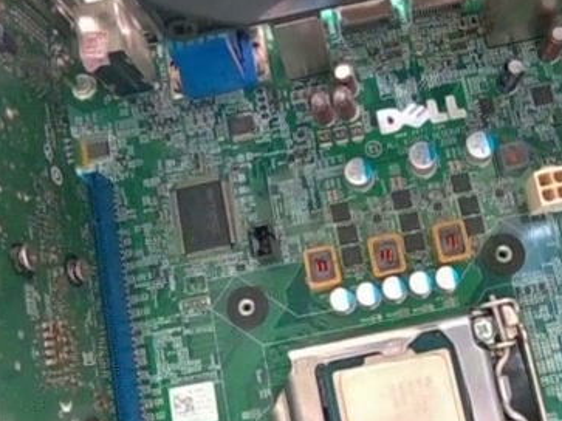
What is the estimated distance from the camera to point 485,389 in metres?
0.157

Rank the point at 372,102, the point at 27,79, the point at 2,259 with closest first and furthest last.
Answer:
the point at 2,259 → the point at 27,79 → the point at 372,102

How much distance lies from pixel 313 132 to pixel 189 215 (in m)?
0.045

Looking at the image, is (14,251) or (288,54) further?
(288,54)

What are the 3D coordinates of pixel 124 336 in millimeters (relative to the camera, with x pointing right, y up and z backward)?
(-44, -36, -177)

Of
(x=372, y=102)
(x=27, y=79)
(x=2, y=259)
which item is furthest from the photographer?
(x=372, y=102)

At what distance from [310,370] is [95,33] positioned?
0.111 meters

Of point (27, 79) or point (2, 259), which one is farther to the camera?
point (27, 79)

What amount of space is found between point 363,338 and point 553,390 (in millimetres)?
54

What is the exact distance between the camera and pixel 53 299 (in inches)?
5.83

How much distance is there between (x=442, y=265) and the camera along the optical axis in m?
0.170

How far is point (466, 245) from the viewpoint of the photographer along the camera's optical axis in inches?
6.48

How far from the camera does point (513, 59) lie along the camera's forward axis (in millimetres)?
170

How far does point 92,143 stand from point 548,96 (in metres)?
0.140

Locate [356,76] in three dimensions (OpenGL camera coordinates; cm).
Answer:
(2.3, 4.1, -18.6)

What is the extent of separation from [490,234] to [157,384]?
104 millimetres

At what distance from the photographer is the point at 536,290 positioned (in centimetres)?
16.5

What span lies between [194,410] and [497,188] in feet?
0.353

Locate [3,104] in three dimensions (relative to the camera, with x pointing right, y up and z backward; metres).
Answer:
(-0.064, 0.024, -0.149)

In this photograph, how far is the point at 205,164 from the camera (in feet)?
0.622

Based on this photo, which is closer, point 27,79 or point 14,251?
point 14,251

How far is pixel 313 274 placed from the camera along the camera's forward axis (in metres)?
0.170

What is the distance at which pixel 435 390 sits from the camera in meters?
0.158
